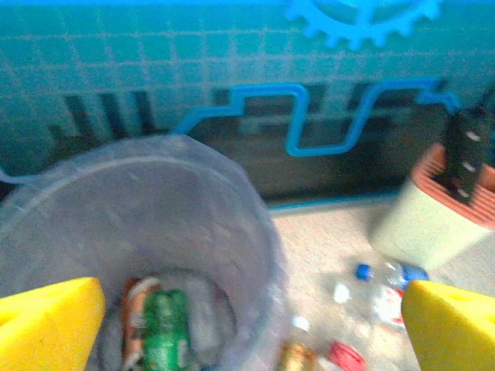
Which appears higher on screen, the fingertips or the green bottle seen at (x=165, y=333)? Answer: The fingertips.
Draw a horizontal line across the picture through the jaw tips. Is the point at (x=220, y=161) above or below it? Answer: Above.
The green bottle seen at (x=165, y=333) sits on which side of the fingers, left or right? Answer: Left.
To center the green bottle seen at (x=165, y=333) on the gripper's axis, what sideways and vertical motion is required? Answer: Left: 0.121 meters; down: 0.308 meters.
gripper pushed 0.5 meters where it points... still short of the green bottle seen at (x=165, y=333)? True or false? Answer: False.
